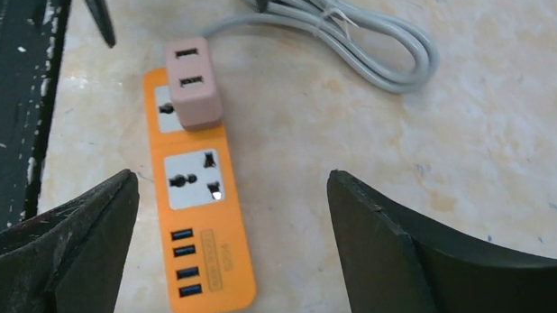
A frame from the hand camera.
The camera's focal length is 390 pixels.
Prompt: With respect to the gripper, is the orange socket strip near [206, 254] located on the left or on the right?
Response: left

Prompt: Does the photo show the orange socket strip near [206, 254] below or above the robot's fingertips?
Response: below

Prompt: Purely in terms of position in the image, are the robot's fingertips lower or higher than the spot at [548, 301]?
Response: higher

